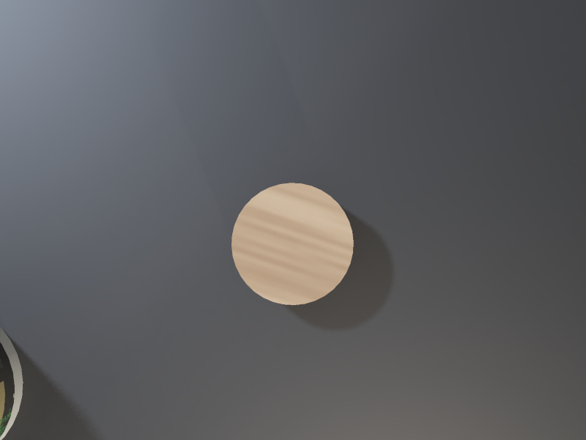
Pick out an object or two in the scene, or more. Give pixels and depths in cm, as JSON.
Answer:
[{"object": "cylinder", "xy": [292, 243], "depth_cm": 45.5}]

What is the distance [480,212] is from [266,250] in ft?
0.281

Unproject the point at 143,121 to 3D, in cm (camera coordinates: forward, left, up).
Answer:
(49.5, 5.3, 3.5)

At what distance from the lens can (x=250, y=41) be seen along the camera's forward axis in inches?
19.48

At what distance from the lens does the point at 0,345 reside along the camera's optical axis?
0.478m

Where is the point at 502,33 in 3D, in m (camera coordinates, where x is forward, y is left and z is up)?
(0.495, -0.074, 0.066)

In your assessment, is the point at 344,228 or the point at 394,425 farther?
the point at 394,425

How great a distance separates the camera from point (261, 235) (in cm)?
45.5

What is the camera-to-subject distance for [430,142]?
49.5cm

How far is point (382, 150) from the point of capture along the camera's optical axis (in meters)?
0.495

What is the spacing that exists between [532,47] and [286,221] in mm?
113

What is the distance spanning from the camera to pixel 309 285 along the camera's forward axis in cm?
45.6

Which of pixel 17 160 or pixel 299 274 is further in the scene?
pixel 17 160

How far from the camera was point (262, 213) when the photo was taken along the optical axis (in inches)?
17.93

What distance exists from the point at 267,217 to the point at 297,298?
2.8cm

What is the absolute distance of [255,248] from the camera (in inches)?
17.93

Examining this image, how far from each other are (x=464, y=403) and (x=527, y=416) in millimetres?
23
